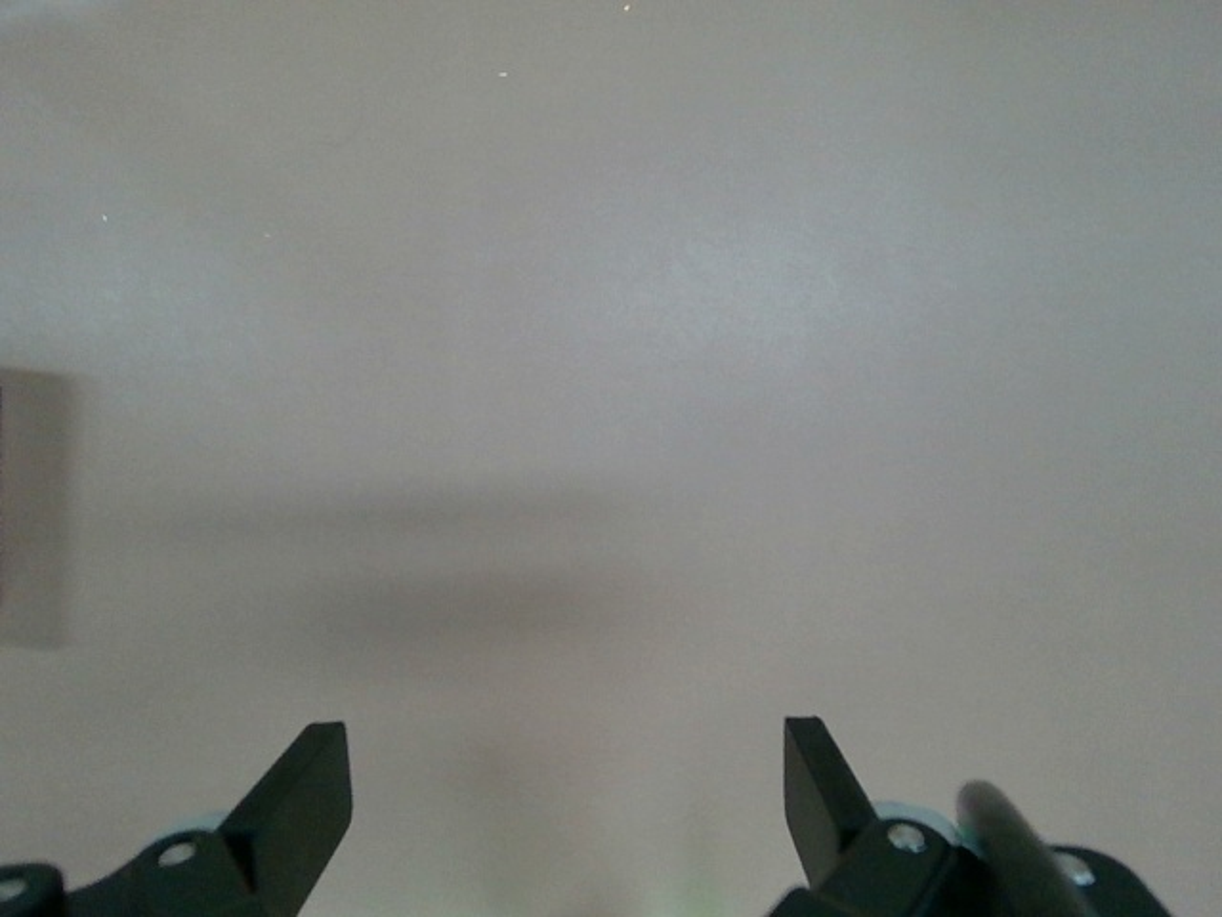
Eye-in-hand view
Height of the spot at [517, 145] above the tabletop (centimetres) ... 0.0
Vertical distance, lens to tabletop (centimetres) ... 64.1
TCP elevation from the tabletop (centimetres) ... 48.6
